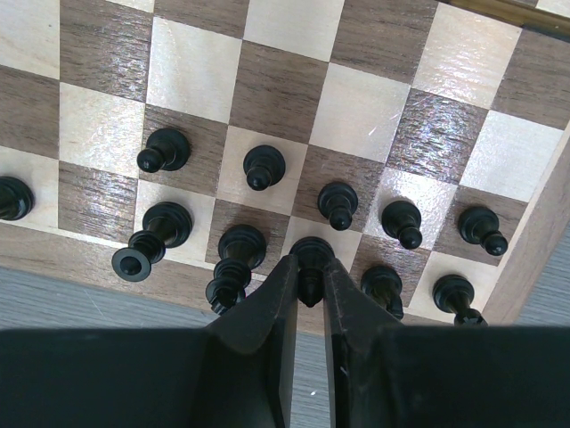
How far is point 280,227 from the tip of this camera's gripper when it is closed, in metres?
0.020

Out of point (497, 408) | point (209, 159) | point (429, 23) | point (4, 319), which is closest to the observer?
point (497, 408)

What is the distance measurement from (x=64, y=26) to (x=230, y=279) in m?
0.103

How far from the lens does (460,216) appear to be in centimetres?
15.0

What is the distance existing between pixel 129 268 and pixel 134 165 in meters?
0.046

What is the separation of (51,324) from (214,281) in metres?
0.141

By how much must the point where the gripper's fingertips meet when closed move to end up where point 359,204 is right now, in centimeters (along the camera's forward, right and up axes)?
(0.3, 2.0, 2.4)

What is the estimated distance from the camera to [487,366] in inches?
1.19

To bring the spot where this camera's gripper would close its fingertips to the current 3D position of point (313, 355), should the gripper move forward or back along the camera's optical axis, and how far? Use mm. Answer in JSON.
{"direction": "forward", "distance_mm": 64}

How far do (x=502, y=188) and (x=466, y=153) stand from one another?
0.071 ft

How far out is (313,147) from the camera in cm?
14.6

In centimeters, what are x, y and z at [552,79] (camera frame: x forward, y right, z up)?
(13.0, 9.6, 4.8)

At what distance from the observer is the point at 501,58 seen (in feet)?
0.422

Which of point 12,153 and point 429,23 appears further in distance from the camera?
point 12,153

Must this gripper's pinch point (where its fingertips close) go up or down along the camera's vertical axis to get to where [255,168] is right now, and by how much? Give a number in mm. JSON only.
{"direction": "up", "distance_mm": 35}

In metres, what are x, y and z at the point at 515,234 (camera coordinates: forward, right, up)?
(0.152, 0.096, -0.009)

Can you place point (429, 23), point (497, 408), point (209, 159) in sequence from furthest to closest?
point (209, 159) > point (429, 23) > point (497, 408)

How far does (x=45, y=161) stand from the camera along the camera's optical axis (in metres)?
0.156

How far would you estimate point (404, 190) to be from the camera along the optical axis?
0.149 meters

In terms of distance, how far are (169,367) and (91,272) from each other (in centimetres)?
16.0

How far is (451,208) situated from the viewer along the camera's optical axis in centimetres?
15.0

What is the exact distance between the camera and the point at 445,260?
0.158m

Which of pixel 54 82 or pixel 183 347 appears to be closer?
pixel 183 347

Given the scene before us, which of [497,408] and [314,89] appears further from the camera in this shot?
[314,89]

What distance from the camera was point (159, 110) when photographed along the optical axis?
0.145 m

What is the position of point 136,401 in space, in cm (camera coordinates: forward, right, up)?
(3.1, -1.2, -1.5)

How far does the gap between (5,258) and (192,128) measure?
0.337ft
